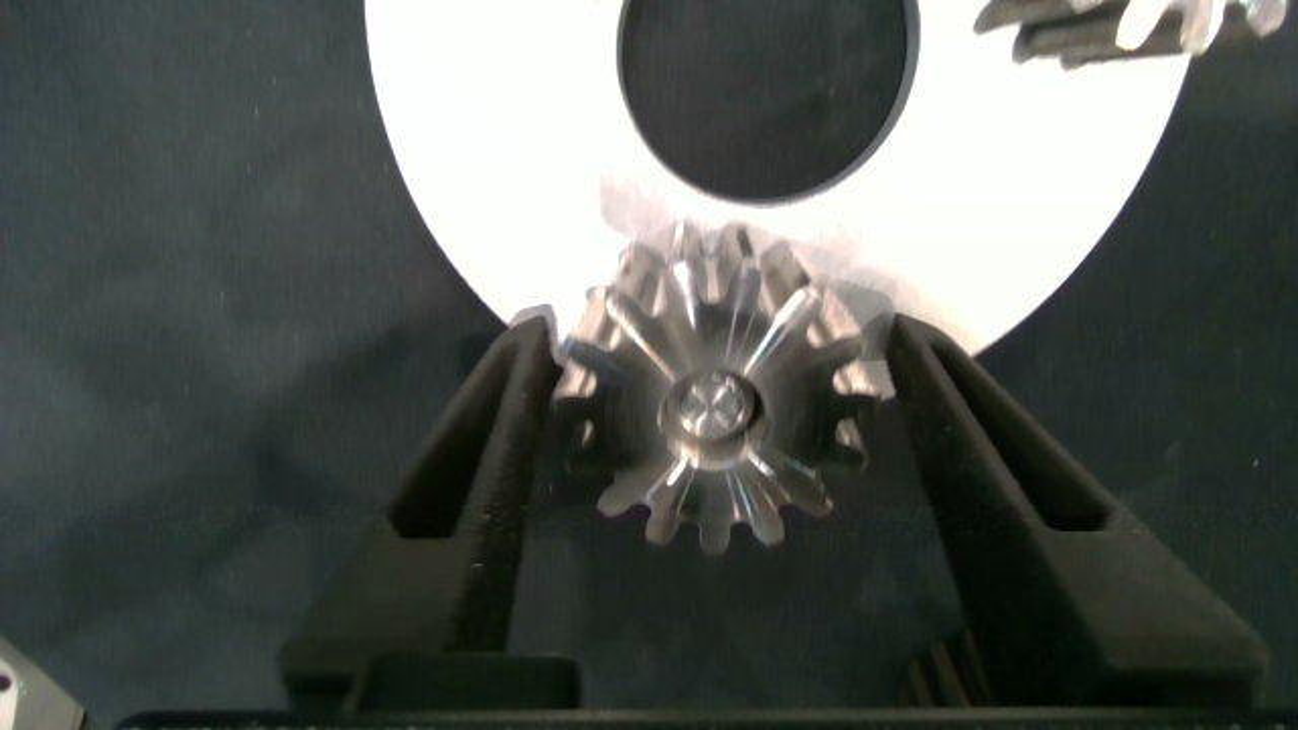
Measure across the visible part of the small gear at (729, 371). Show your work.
Real size ≈ 5.5 cm
Opposite edges: (649, 539), (788, 250)
Size in pixels = √((788 − 649)² + (539 − 250)²) = 321 px
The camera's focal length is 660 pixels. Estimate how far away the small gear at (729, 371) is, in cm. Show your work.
Distance = focal length × real size / size in pixels = 660 × 5.5 / 321 = 11.3 cm
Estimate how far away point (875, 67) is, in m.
0.114
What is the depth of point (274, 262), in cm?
13.8
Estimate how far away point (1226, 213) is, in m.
0.120
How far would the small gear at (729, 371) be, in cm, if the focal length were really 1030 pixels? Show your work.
Distance = focal length × real size / size in pixels = 1030 × 5.5 / 321 = 17.6 cm
